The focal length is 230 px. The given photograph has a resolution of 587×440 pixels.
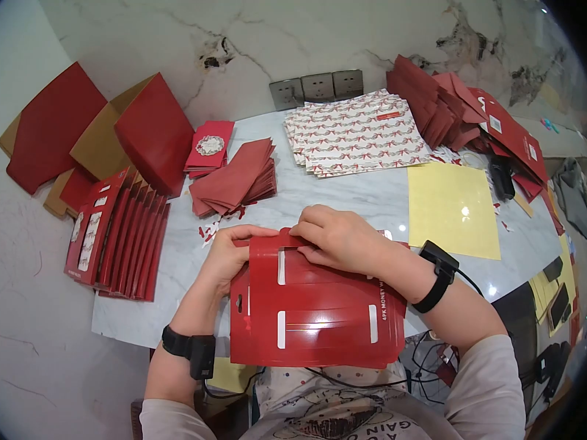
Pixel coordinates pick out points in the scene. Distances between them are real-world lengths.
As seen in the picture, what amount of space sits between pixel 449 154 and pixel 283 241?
1.435ft

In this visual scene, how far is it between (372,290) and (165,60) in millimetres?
737

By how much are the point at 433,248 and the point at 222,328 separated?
0.355m

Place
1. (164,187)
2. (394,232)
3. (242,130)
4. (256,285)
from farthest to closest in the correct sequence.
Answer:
(242,130)
(164,187)
(394,232)
(256,285)

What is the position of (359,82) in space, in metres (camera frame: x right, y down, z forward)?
(0.190, -0.372, 0.521)

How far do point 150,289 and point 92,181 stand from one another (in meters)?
0.316

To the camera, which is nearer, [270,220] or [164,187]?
[270,220]

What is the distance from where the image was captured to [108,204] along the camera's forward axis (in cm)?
30.5

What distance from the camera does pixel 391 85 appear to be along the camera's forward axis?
0.504 metres

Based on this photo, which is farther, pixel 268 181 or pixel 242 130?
pixel 242 130

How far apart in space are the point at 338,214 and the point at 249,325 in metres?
0.203

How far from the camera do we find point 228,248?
30.9 centimetres

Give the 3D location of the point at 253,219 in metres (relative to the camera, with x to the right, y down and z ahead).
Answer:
(-0.074, -0.001, 0.415)

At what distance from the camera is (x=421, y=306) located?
0.824 ft

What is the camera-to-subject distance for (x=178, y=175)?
1.626 feet

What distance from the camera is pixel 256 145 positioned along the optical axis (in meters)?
0.468

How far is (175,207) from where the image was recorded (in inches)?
18.47

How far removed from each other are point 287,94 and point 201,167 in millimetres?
303

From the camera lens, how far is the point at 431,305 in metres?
0.241

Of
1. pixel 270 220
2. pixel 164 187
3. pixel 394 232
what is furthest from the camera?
pixel 164 187

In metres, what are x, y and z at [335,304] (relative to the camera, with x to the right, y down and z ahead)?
(0.064, 0.124, 0.313)

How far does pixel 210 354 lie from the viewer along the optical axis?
0.242 metres
